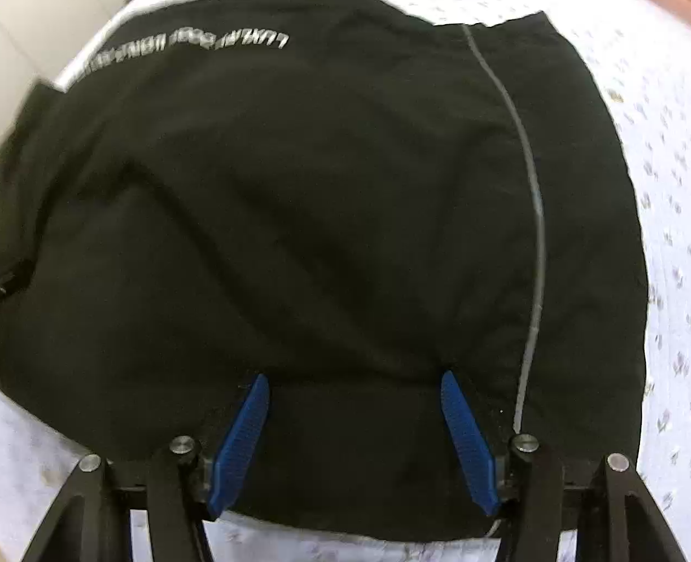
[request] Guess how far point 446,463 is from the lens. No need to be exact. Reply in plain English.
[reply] Point 446,463 sits 0.12 m from the camera.
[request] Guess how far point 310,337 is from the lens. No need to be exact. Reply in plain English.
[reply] Point 310,337 sits 0.12 m from the camera.
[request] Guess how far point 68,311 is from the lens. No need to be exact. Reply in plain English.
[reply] Point 68,311 sits 0.11 m from the camera.
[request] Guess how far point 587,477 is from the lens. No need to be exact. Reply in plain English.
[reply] Point 587,477 sits 0.06 m from the camera.
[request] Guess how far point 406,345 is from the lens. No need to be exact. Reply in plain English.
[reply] Point 406,345 sits 0.12 m from the camera.
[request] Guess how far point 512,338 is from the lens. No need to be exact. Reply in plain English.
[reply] Point 512,338 sits 0.13 m from the camera.
